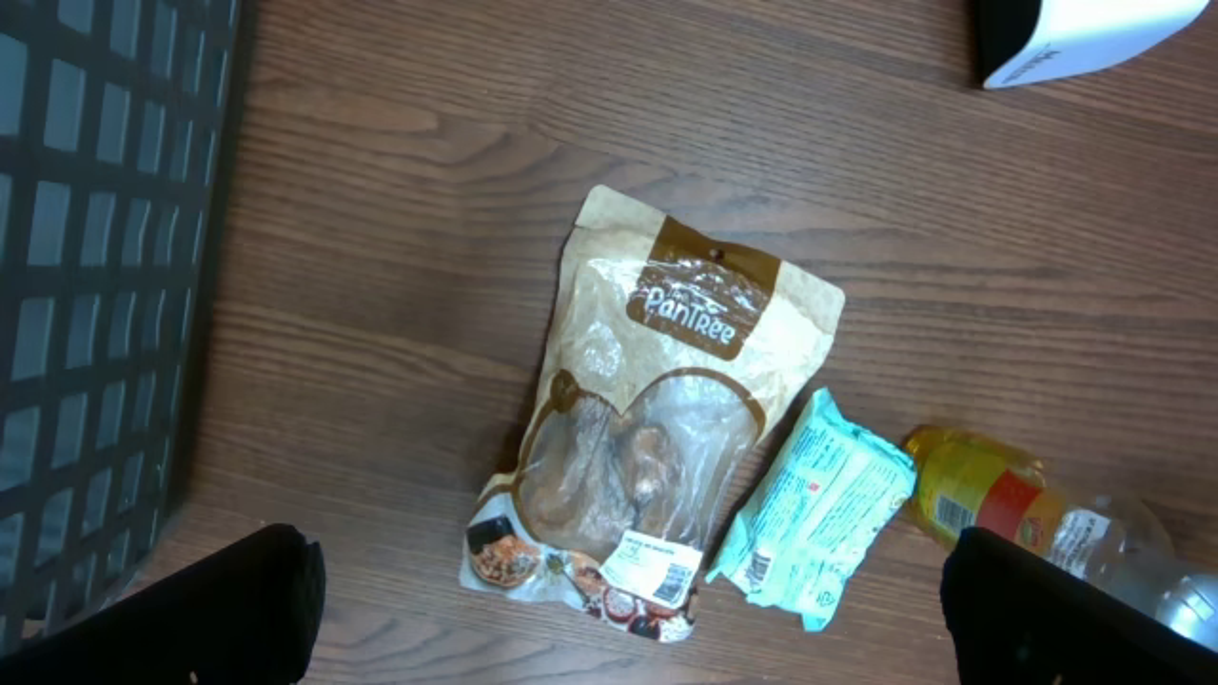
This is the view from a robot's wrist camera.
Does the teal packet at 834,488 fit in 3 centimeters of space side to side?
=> No.
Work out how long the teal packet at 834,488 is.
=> That's around 11.5 centimeters.
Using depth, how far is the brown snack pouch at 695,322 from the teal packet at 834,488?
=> The distance is about 11.8 centimeters.
